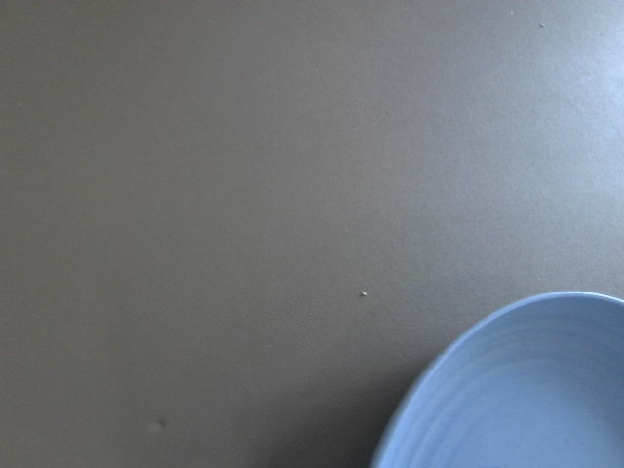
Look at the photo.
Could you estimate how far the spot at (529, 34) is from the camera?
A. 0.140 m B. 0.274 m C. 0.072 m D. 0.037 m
B
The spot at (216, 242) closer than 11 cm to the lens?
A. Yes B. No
B
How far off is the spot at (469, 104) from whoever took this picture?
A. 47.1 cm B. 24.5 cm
B
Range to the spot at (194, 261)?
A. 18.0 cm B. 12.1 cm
A
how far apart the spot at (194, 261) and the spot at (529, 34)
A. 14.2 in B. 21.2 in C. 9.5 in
C
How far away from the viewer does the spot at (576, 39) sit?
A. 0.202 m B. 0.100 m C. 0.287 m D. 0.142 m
C
